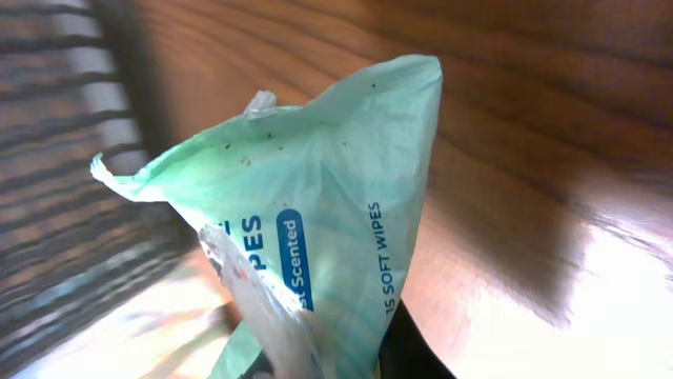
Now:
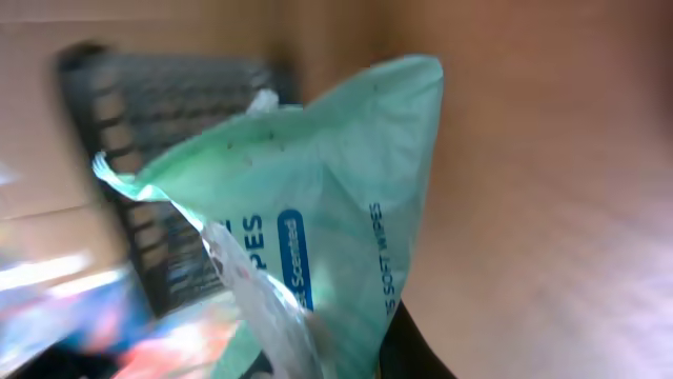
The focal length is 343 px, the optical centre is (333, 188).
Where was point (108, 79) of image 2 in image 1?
out of view
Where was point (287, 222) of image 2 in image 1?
moved
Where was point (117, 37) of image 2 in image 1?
out of view
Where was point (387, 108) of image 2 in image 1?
moved
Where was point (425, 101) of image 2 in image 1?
moved
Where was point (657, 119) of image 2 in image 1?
out of view
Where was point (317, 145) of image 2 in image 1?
moved
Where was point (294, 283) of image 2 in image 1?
moved
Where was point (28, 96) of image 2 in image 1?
out of view
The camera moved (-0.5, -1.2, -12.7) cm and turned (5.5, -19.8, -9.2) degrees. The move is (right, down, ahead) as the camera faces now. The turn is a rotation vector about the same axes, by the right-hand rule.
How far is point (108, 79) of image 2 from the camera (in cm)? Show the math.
Same point in image 1: out of view, so can't triangulate
Depth ≈ 41.0 cm
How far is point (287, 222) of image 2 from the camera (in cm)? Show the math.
Same point in image 1: it moved, so can't triangulate
Depth ≈ 7.4 cm
